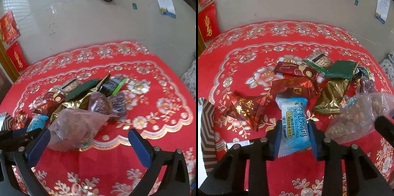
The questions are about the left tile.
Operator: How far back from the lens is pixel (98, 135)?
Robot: Approximately 16.3cm.
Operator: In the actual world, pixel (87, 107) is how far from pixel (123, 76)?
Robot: The distance is about 14.7cm.
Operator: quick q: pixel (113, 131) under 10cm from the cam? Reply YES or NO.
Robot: NO
